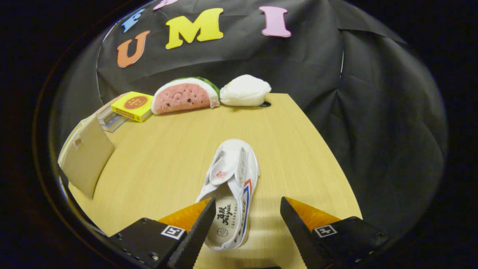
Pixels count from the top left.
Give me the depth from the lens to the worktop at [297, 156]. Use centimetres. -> 26.8 centimetres.
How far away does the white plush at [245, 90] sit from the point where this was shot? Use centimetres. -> 44.4 centimetres.
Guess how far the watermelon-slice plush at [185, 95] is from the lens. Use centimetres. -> 46.3 centimetres.
